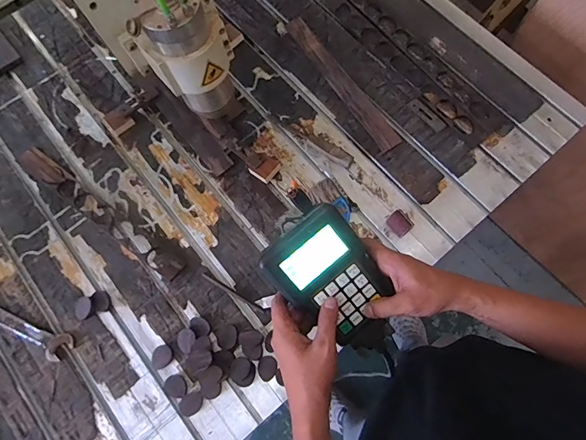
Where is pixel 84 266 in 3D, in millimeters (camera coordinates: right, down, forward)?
(-422, 94, 826)

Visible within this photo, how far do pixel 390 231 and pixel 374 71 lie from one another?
389mm

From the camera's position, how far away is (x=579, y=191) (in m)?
1.150

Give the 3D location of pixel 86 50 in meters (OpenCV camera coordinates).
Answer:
(-0.508, -0.420, 1.006)

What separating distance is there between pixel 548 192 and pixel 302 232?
116.8 centimetres

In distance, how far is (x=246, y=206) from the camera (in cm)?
83.3

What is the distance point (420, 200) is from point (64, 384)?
0.777 meters

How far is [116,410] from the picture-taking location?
734 mm

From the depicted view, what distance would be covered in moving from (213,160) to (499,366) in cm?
66.9

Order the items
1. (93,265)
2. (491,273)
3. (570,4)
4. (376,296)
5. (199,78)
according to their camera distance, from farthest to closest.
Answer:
(491,273) > (570,4) > (93,265) > (199,78) > (376,296)

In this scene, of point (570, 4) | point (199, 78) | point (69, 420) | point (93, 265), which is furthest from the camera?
point (570, 4)

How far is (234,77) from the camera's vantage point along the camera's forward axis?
0.938 meters

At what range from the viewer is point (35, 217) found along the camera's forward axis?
0.873 metres

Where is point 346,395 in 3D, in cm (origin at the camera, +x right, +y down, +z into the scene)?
(18.4, 59.8, 132.0)

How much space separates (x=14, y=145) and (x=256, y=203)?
1.897ft

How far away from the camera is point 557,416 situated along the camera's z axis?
0.400 meters

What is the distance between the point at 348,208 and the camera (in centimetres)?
80.4

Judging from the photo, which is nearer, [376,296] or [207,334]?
[376,296]

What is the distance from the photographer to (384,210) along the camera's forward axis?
0.798 meters

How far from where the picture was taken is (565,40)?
979mm

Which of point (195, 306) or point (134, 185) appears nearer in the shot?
point (195, 306)

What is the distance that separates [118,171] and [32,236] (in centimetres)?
21.6

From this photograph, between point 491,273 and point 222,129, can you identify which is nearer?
point 222,129
